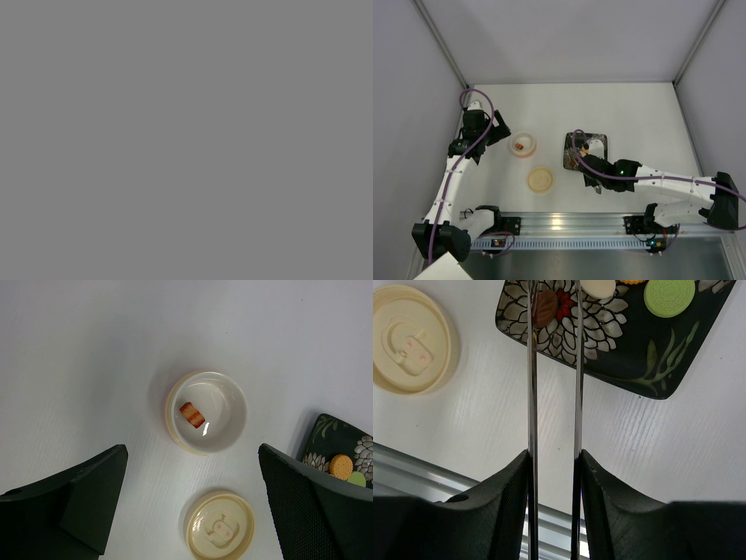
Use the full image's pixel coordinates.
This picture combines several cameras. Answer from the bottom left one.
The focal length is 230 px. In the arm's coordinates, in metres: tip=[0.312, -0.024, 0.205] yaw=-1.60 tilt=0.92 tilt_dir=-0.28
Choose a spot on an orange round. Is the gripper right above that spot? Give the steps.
Orange round: at (341, 466)
Spot straight below the gripper: (151, 435)
Error right in the image ≈ 0.341 m
Error up in the image ≈ -0.061 m
Image right, in the arm's axes = (cos(yaw), sin(yaw)) = (cos(-1.60), sin(-1.60)) = (-0.029, -1.000)
Image up, in the arm's axes = (-sin(yaw), cos(yaw)) = (1.000, -0.029)
Move = error right · image right + error up · image up = 0.341 · (-0.029, -1.000) + (-0.061) · (1.000, -0.029) = (-0.071, -0.339) m
New position = tip + move = (0.312, -0.024) + (-0.071, -0.339) = (0.241, -0.363) m
Distance to move = √((-0.071)² + (-0.339)²) = 0.346 m
Lined up (within 0.02 m)? 0.346 ≥ 0.02, so no
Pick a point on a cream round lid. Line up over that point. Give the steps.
Cream round lid: at (220, 525)
Spot straight below the gripper: (151, 435)
Error right in the image ≈ 0.108 m
Error up in the image ≈ -0.145 m
Image right, in the arm's axes = (cos(yaw), sin(yaw)) = (cos(-1.60), sin(-1.60)) = (-0.029, -1.000)
Image up, in the arm's axes = (-sin(yaw), cos(yaw)) = (1.000, -0.029)
Move = error right · image right + error up · image up = 0.108 · (-0.029, -1.000) + (-0.145) · (1.000, -0.029) = (-0.148, -0.104) m
New position = tip + move = (0.312, -0.024) + (-0.148, -0.104) = (0.164, -0.128) m
Distance to move = √((-0.148)² + (-0.104)²) = 0.181 m
Lined up already (within 0.02 m)? 0.181 ≥ 0.02, so no
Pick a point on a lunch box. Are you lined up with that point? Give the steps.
Lunch box: at (206, 412)
Spot straight below the gripper: (151, 435)
Error right in the image ≈ 0.079 m
Error up in the image ≈ 0.034 m
Image right, in the arm's axes = (cos(yaw), sin(yaw)) = (cos(-1.60), sin(-1.60)) = (-0.029, -1.000)
Image up, in the arm's axes = (-sin(yaw), cos(yaw)) = (1.000, -0.029)
Move = error right · image right + error up · image up = 0.079 · (-0.029, -1.000) + 0.034 · (1.000, -0.029) = (0.032, -0.080) m
New position = tip + move = (0.312, -0.024) + (0.032, -0.080) = (0.344, -0.104) m
Distance to move = √(0.032² + (-0.080)²) = 0.086 m
Lined up (within 0.02 m)? 0.086 ≥ 0.02, so no
